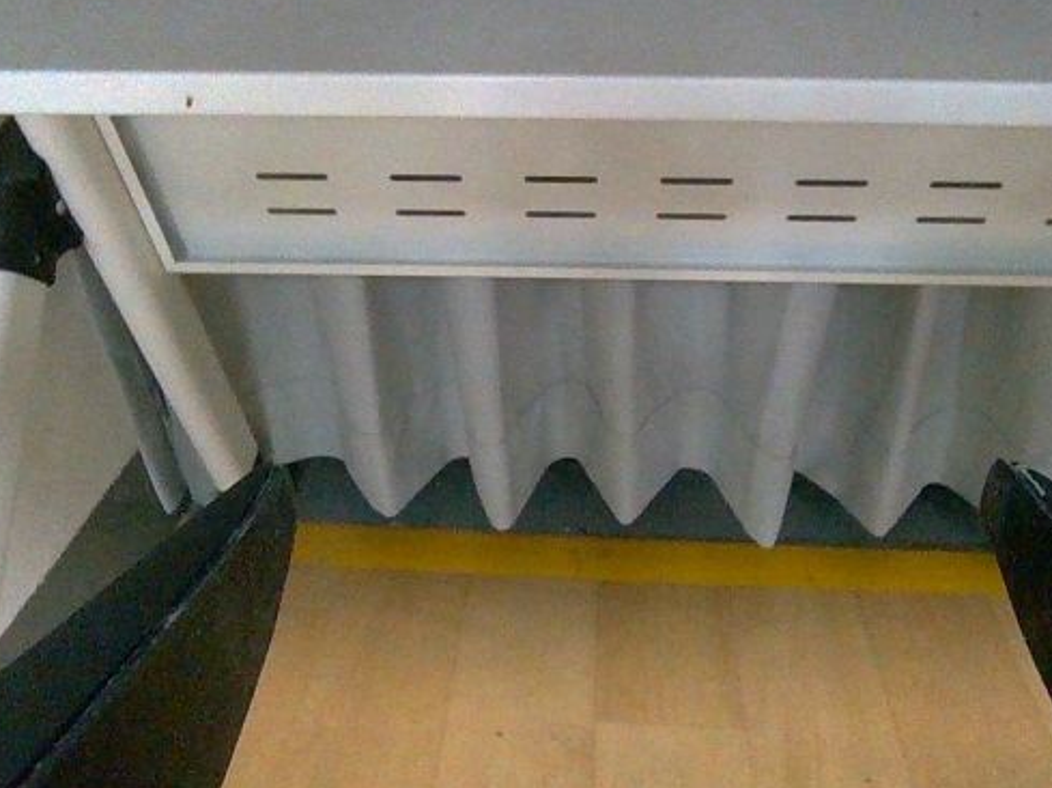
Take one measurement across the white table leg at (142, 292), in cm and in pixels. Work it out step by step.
Real span ~ 4.1 cm
Edge pixels: (117, 306), (174, 275)
Span in pixels = sqrt((174 - 117)**2 + (306 - 275)**2) = 65 px
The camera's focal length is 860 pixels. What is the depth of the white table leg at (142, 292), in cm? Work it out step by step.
Distance = focal length * real span / span in pixels = 860 * 4.1 / 65 = 54.2 cm
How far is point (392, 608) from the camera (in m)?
0.726
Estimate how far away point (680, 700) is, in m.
0.676
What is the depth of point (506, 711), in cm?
66.8
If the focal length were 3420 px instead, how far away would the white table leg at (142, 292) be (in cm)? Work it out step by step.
Distance = focal length * real span / span in pixels = 3420 * 4.1 / 65 = 215.7 cm
